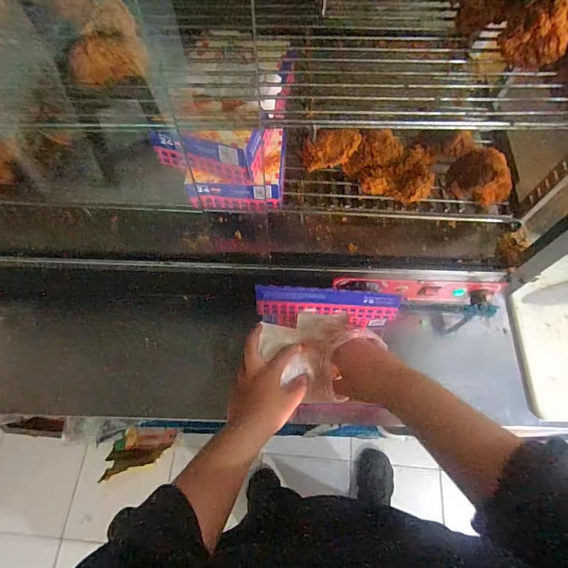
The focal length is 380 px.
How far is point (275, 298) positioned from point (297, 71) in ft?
0.980

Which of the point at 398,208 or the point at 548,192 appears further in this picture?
the point at 398,208

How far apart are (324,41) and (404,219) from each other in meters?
0.246

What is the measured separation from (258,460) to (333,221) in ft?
3.398

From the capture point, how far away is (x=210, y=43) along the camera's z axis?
1.506 ft

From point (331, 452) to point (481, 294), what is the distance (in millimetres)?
934

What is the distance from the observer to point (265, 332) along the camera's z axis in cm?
57.5

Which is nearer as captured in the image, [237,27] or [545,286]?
[237,27]

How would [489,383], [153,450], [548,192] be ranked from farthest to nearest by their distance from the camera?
1. [153,450]
2. [489,383]
3. [548,192]

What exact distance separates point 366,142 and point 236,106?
16.6 centimetres

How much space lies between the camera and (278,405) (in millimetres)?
488

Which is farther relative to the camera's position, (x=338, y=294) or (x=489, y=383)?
(x=489, y=383)

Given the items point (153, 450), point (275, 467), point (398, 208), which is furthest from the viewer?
point (275, 467)

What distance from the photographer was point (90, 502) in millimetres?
1197

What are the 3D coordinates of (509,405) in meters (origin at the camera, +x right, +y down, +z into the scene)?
(0.339, 0.184, 0.573)

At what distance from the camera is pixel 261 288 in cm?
46.1

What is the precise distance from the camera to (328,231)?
521mm

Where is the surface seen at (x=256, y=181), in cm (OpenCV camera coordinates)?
(-3.2, -12.1, 45.0)

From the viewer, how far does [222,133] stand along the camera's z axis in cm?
39.5

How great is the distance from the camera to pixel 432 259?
499mm

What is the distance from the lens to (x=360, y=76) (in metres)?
0.499

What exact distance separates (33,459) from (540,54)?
5.657 feet

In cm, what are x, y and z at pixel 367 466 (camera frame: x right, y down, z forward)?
(27.6, 60.3, 126.0)
